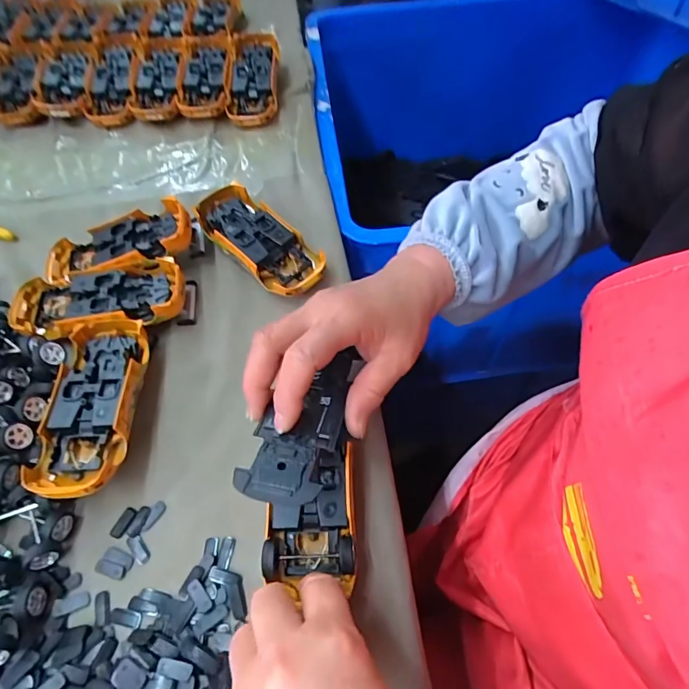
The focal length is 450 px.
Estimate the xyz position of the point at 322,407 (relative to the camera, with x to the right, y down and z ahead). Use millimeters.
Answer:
(-13, 38, 270)

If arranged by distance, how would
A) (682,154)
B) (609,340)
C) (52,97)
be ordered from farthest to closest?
(52,97) > (682,154) > (609,340)

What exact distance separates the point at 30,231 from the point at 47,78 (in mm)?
207

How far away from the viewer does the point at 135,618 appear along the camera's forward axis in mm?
263

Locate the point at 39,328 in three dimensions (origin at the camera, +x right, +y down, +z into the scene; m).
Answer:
(-0.238, -0.013, 0.350)

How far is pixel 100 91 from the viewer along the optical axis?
0.52 metres

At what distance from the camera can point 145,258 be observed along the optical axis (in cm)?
37.4

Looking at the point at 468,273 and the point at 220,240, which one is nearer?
the point at 468,273

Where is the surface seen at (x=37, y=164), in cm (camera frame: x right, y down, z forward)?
(-33.0, -19.3, 48.2)

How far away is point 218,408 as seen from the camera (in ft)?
1.08

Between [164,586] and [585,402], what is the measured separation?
0.27m

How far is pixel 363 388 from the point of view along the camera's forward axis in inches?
10.57

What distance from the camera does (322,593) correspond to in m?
0.21

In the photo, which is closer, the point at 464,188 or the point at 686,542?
the point at 686,542

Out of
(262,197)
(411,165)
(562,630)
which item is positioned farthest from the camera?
(411,165)

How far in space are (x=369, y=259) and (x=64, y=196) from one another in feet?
1.05

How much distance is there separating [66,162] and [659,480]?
1.906 ft

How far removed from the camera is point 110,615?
0.867 ft

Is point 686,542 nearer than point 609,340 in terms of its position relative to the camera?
Yes

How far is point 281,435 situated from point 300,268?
6.83 inches

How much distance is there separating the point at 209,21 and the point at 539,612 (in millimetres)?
757

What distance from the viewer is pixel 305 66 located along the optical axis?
0.55 metres

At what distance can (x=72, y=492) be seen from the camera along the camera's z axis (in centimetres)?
27.3
